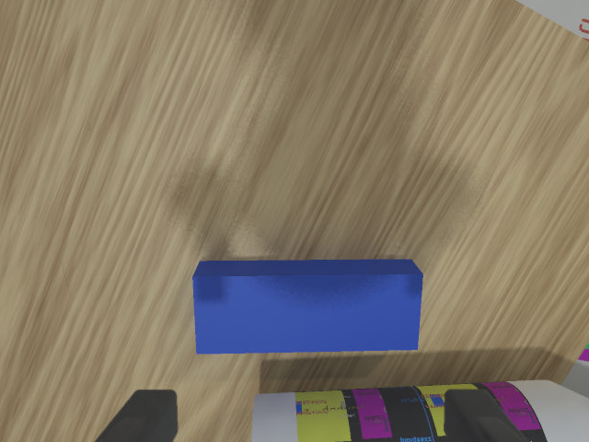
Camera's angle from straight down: 15°
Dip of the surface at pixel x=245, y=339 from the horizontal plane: 0°
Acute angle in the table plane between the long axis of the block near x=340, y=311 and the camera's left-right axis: 0°
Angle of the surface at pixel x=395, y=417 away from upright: 14°
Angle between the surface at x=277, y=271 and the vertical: 1°
